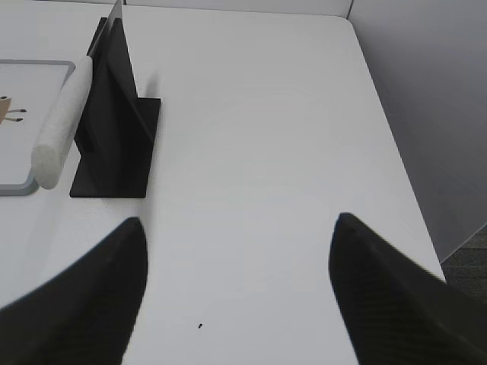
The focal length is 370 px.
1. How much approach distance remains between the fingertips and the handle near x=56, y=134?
Roughly 14.7 cm
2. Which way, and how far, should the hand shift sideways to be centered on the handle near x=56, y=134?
12.3 cm left
